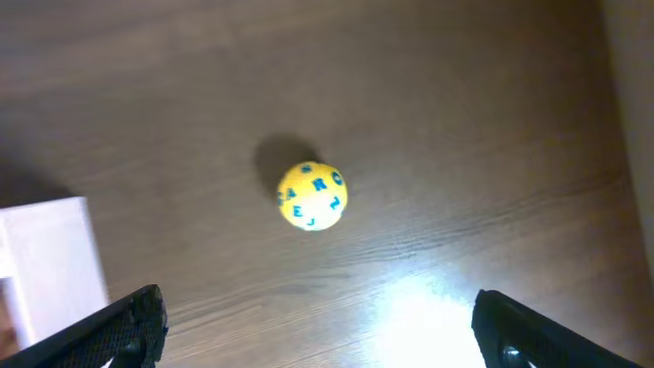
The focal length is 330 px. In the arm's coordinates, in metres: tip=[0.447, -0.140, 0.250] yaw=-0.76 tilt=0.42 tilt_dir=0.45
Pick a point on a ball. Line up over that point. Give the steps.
Ball: pixel (312, 189)
Where the gripper would land: (289, 213)
Gap right in the picture ≈ 0.019 m
Gap up in the picture ≈ 0.022 m
Picture right, in the arm's axes = (cos(yaw), sin(yaw)) = (cos(-0.76), sin(-0.76)) = (0.725, -0.689)
Picture up, in the arm's axes = (-sin(yaw), cos(yaw)) = (0.689, 0.725)
Move = gap right × picture right + gap up × picture up = 0.019 × (0.725, -0.689) + 0.022 × (0.689, 0.725) = (0.029, 0.003) m
New position = tip + move = (0.447, -0.140) + (0.029, 0.003) = (0.476, -0.137) m
Length of the move = √(0.029² + 0.003²) = 0.029 m
Lined up before moving (within 0.02 m)? 0.029 ≥ 0.02, so no
